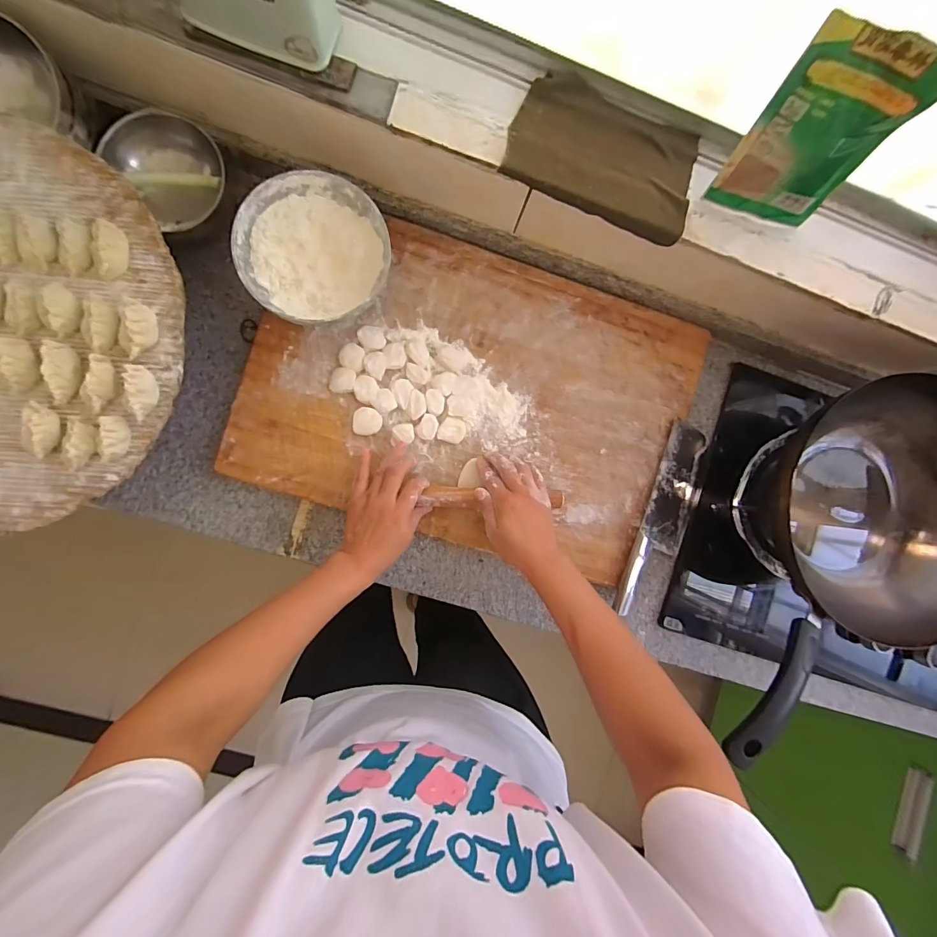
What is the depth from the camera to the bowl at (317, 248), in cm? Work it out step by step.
Opposite edges: (230, 247), (390, 247)
Actual size parallel to the image plane ≈ 19.6 cm
Apparent size = 390 - 230 = 160 px
Focal length ≈ 420 px
Distance = focal length × actual size / apparent size = 420 × 19.6 / 160 = 51.5 cm
